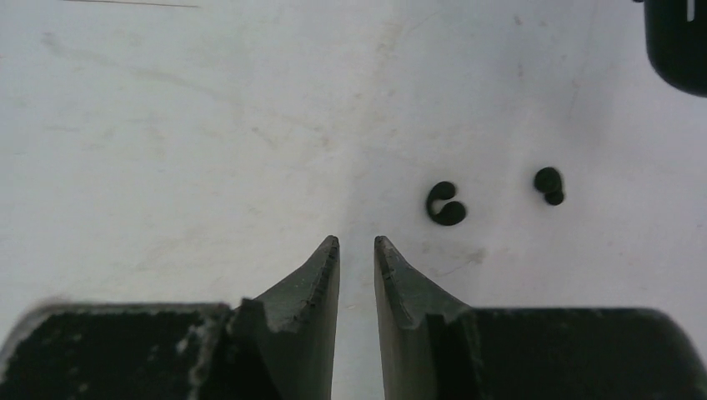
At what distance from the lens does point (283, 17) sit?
7.00 inches

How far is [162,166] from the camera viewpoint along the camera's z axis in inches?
6.64

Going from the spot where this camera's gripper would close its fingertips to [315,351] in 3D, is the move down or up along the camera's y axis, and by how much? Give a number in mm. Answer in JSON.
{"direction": "down", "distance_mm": 22}

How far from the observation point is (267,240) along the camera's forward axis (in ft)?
0.62

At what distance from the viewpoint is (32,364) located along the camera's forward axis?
32mm

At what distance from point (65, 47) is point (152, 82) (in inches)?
1.35

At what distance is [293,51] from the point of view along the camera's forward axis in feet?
0.59

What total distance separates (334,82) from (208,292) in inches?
5.02

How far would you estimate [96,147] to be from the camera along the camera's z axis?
159 mm

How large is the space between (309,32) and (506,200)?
160 millimetres

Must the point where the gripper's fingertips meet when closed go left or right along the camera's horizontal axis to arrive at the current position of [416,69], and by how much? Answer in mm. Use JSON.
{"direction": "right", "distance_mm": 35}

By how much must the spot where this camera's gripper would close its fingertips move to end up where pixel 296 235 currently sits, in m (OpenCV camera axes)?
(-0.032, 0.001, 0.045)

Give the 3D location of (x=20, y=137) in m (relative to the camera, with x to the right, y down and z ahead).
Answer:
(-0.142, -0.027, 0.150)

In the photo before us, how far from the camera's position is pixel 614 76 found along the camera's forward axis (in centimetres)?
25.6

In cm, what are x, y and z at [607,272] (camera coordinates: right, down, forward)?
(19.9, 5.7, 28.2)

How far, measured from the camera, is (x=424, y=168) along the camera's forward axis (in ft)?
0.70

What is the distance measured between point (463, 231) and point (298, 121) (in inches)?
4.85

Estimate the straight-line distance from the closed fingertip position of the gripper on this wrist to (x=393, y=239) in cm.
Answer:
6.9

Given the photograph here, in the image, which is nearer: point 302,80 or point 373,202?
point 302,80

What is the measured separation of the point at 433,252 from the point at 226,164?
0.13 meters

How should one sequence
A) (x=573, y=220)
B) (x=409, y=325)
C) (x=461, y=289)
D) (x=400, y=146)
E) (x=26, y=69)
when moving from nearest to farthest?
(x=409, y=325) < (x=26, y=69) < (x=400, y=146) < (x=461, y=289) < (x=573, y=220)

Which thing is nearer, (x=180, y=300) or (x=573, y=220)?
(x=180, y=300)

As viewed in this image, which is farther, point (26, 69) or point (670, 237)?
point (670, 237)

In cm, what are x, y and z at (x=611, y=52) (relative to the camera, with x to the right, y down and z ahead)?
(18.1, -10.5, 25.2)

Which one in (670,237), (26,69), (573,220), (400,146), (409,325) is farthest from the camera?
(670,237)

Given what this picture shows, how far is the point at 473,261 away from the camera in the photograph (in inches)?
9.28

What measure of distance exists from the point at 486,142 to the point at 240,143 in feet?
0.49
